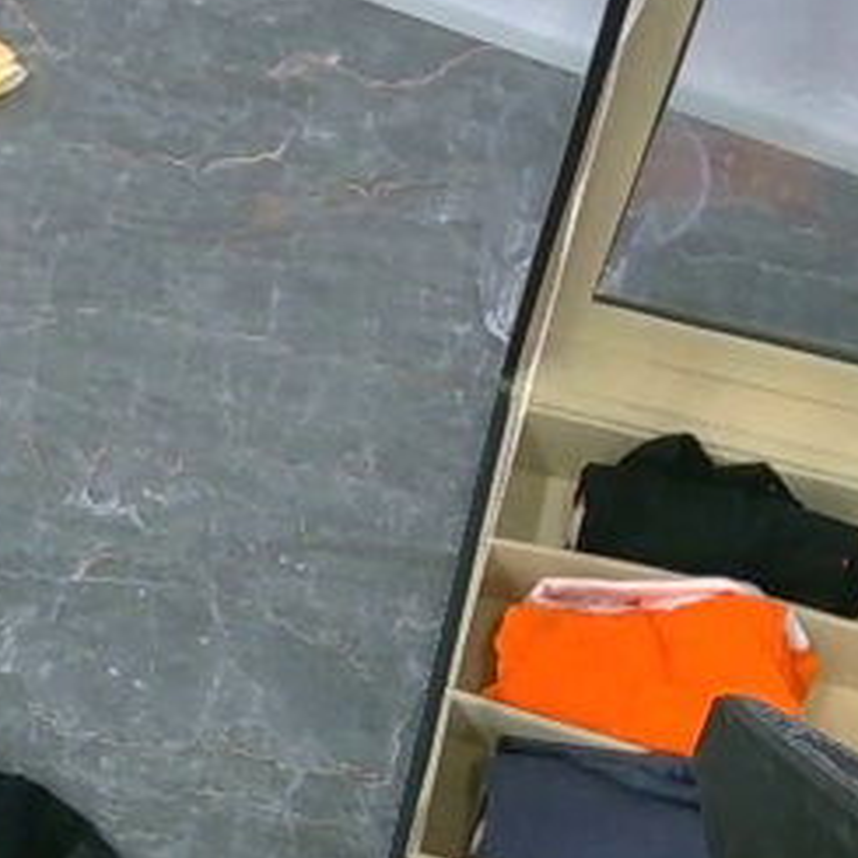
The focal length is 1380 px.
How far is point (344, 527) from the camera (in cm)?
53.6
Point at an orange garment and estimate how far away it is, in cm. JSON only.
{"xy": [635, 674], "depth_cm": 45.3}
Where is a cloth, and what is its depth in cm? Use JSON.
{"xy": [681, 513], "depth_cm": 48.6}
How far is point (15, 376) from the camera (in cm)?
55.9
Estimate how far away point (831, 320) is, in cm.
59.1
